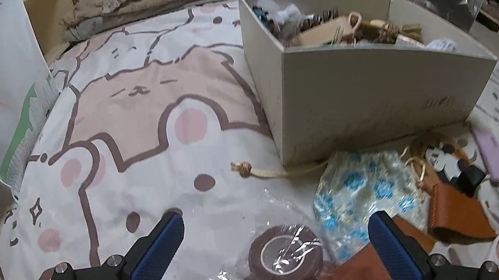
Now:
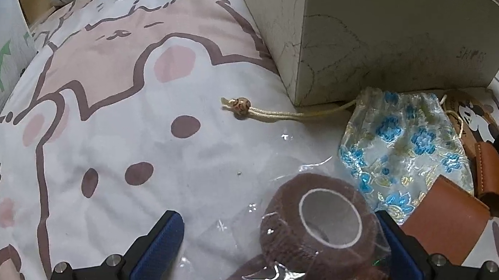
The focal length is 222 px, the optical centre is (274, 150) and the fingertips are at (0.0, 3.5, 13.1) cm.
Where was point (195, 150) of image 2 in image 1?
[212, 200]
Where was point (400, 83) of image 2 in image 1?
[369, 139]
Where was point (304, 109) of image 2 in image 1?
[291, 168]
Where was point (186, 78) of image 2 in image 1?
[202, 141]
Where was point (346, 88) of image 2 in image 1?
[323, 150]
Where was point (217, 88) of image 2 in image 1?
[226, 152]
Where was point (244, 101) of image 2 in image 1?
[247, 165]
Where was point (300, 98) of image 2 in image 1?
[286, 160]
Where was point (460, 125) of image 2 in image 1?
[422, 169]
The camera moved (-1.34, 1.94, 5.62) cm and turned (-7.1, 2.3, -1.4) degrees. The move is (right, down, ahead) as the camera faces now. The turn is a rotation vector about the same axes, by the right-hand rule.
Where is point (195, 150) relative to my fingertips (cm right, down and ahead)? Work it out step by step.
Match in image 1: (212, 200)
Lens distortion: too large to triangulate
Depth by eye ≈ 12.6 cm
Right of the camera ≈ -4.7 cm
Down from the camera ≈ 0.0 cm
From the fingertips = (right, down, depth) - fingertips = (-4.7, 0.0, 12.6) - (0.0, 3.5, 13.1) = (-4.7, -3.5, -0.5) cm
Is that point where the fingertips would close? no
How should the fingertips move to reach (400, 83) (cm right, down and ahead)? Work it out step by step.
Match in image 1: (369, 139)
Lens distortion: too large to triangulate
Depth by eye ≈ 14.9 cm
Right of the camera ≈ 10.0 cm
Down from the camera ≈ -5.3 cm
From the fingertips = (right, down, depth) - fingertips = (10.0, -5.3, 14.9) - (0.0, 3.5, 13.1) = (10.0, -8.8, 1.8) cm
Is that point where the fingertips would close? no
